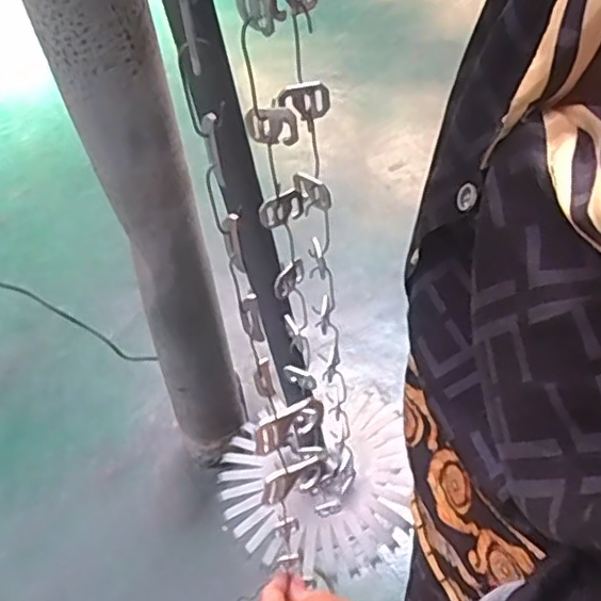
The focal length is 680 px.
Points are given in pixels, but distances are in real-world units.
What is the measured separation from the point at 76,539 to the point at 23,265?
0.700 meters

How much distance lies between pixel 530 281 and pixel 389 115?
183.9 cm

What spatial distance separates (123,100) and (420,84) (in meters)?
1.607

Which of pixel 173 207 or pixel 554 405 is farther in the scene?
pixel 173 207

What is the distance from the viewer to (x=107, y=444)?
1.346m

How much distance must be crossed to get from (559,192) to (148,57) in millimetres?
533

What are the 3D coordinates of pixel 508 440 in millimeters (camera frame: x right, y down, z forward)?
(79, 53, 260)

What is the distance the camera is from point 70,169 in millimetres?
1850

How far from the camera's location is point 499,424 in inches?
10.49

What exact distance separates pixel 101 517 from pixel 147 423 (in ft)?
0.630

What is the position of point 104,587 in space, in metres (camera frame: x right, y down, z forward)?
(-0.321, 0.471, 1.169)

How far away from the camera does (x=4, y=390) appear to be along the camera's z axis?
56.92 inches

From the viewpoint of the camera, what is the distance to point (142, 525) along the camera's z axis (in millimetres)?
1219

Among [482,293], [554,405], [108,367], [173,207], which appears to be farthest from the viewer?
[108,367]

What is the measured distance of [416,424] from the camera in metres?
0.464

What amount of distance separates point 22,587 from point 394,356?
0.793m

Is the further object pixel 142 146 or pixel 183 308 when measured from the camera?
pixel 183 308

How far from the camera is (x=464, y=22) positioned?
231.8cm

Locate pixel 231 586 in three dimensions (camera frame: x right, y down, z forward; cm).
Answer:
(-11.2, 46.8, 115.8)

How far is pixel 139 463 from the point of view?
1.309 metres

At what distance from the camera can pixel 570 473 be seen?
23.1cm

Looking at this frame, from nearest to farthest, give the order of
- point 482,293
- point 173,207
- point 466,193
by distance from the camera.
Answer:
1. point 482,293
2. point 466,193
3. point 173,207

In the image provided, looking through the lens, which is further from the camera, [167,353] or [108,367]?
[108,367]
